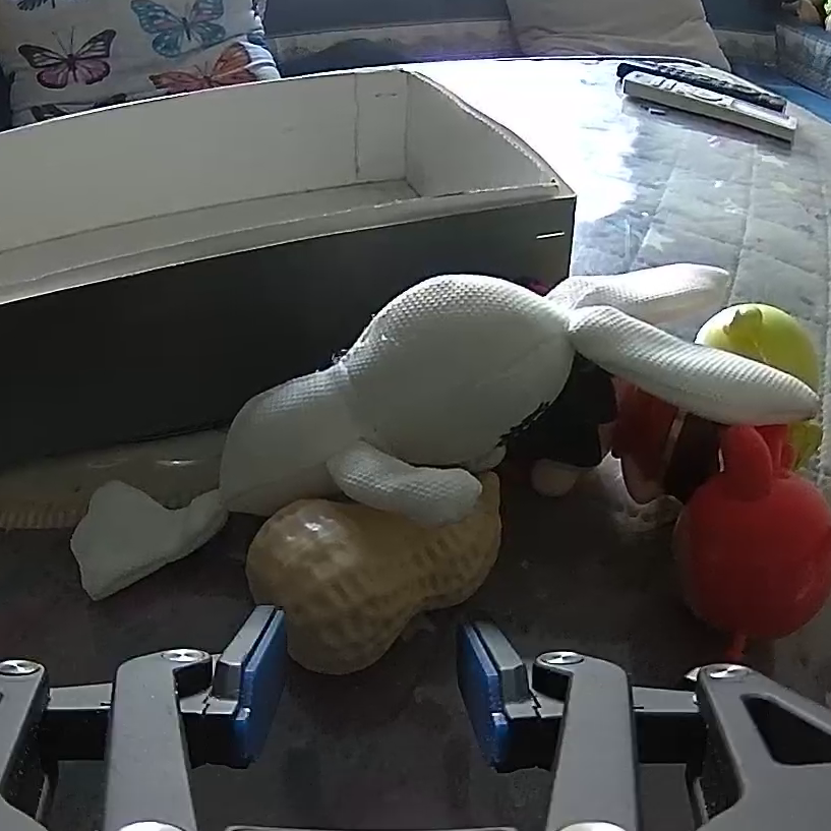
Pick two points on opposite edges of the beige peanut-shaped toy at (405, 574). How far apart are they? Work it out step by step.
True size ≈ 6.3 cm
Opposite edges: (253, 596), (495, 562)
Size in the image = √((495 − 253)² + (596 − 562)²) = 244 px
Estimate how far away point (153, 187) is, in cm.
38.2
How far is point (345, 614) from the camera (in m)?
0.171
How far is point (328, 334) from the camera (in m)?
0.253
